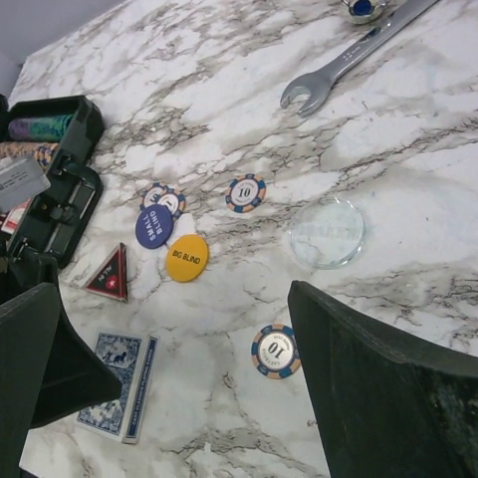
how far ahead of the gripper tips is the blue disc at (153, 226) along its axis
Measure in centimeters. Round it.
~19 cm
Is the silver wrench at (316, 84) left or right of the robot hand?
right
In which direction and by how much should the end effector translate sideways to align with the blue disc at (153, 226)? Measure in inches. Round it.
1 in left
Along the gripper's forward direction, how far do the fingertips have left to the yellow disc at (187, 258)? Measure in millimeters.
~146 mm
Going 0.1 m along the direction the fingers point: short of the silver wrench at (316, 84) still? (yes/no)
yes
